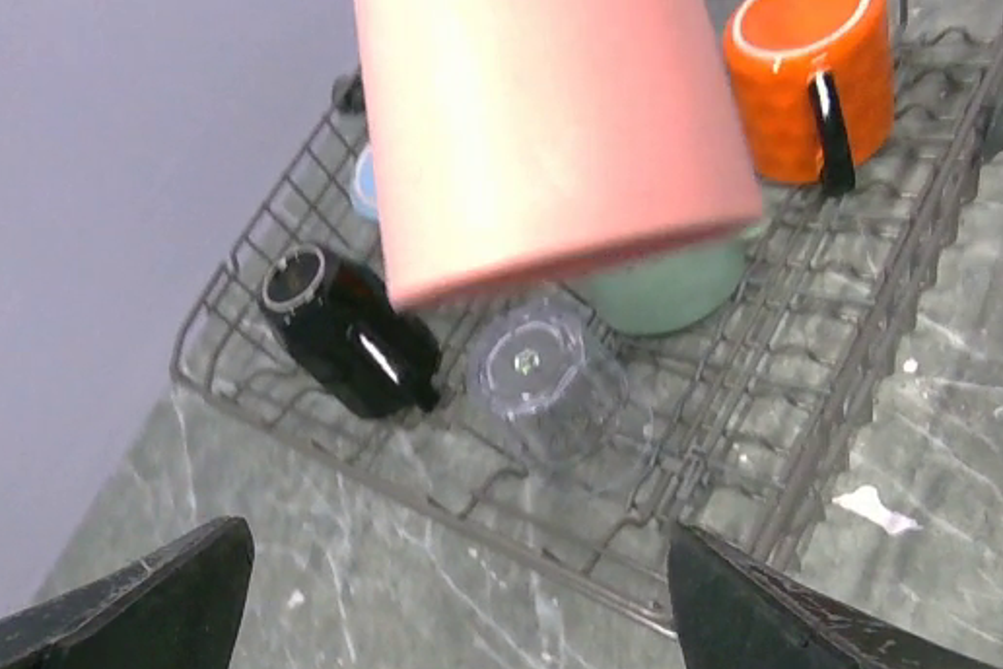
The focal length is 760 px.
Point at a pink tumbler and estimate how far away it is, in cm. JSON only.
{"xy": [554, 125], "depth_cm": 14.2}
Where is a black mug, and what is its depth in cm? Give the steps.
Position in the image: (374, 356)
Endpoints: (280, 261), (428, 409)
Span in the image = sqrt((428 - 280)^2 + (409 - 261)^2) = 209 px
Actual span ≈ 13.2 cm
Depth = focal length * actual span / span in the image = 760 * 13.2 / 209 = 48.0 cm
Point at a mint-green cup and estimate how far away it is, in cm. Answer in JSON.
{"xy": [663, 294], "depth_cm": 43.9}
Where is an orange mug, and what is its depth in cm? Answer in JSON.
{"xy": [809, 65], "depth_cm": 39.3}
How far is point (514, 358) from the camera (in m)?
0.40
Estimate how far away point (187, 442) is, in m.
0.65
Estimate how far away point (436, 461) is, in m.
0.52
